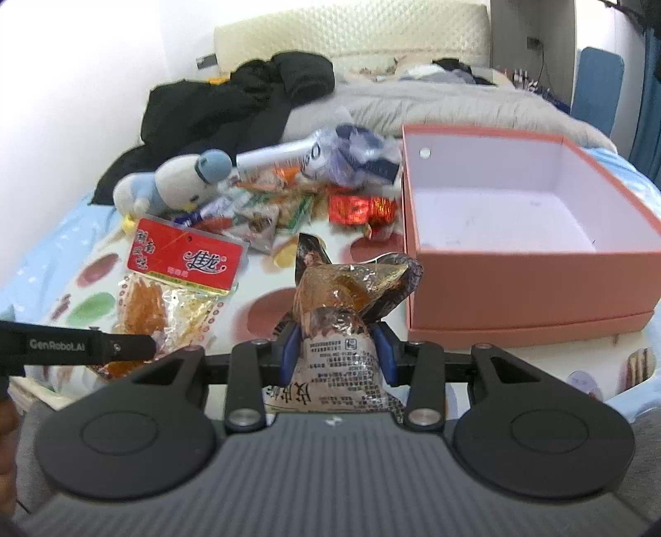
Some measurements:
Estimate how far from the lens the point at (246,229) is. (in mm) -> It's about 441 millimeters away.
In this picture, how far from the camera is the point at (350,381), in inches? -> I'd estimate 4.2 inches.
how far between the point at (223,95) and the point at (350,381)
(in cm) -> They're about 80.1 centimeters apart.
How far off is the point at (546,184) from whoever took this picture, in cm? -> Maybe 45.5 centimeters.
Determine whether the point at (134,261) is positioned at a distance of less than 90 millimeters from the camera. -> nope
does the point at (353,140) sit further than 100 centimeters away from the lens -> nope
